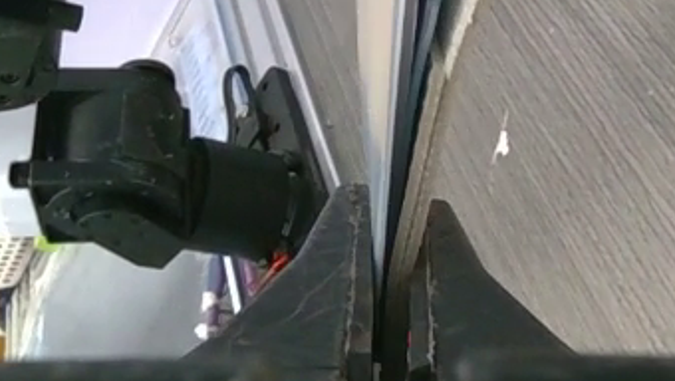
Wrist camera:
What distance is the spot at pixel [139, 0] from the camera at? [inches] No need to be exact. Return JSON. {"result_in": 29}
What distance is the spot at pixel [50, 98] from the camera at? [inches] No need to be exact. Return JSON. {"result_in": 17}
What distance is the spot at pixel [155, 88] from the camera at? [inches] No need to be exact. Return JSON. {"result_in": 17}
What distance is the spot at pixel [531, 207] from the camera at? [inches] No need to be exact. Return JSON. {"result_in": 14}
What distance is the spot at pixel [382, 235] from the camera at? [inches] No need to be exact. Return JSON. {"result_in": 4}
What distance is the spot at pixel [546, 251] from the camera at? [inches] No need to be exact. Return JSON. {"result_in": 13}
